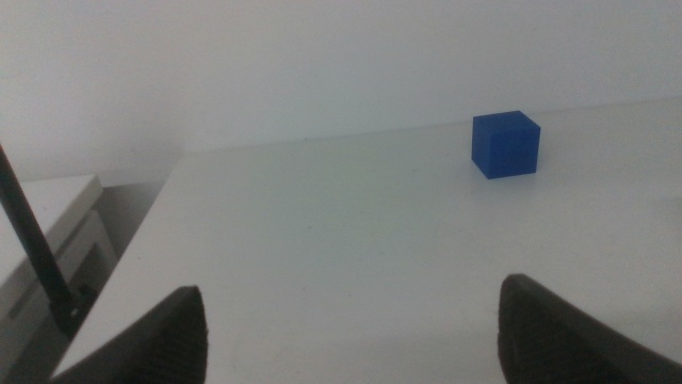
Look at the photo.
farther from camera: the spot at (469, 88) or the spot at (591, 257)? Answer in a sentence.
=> It's the spot at (469, 88).
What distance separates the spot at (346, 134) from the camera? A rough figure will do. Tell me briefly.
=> Maybe 65 cm.
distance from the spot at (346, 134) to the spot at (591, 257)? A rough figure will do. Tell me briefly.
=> Around 36 cm, point to point.
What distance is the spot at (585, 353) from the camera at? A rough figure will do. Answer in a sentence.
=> The spot at (585, 353) sits about 8 cm away.
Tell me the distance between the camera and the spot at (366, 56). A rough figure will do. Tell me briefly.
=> Roughly 60 cm.
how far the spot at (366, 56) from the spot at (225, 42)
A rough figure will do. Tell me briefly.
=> ~17 cm
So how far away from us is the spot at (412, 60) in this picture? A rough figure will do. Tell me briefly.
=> Depth: 60 cm.
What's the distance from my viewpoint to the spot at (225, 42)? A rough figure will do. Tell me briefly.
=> Roughly 59 cm from the viewpoint.
